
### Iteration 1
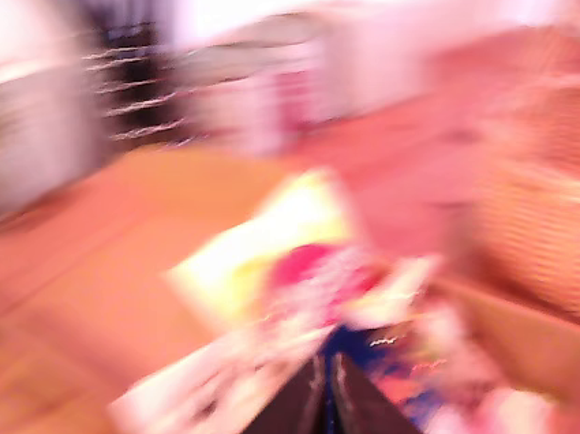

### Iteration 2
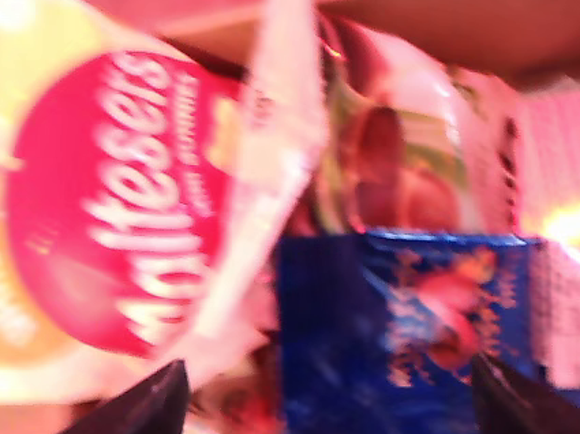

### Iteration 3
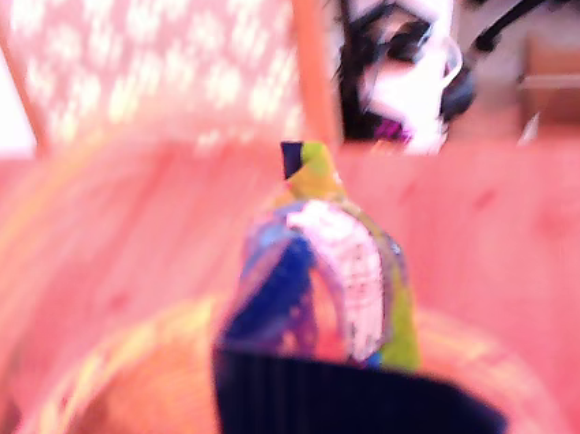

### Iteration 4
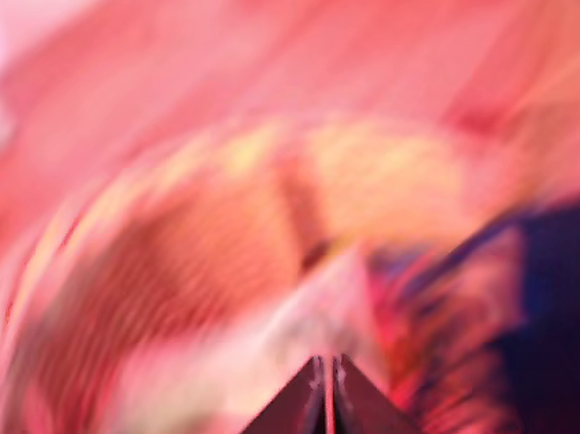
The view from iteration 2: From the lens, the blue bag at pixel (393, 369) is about 151 millimetres away.
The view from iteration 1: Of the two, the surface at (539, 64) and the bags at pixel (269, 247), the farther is the surface at (539, 64).
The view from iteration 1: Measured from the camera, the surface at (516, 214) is 438 millimetres away.
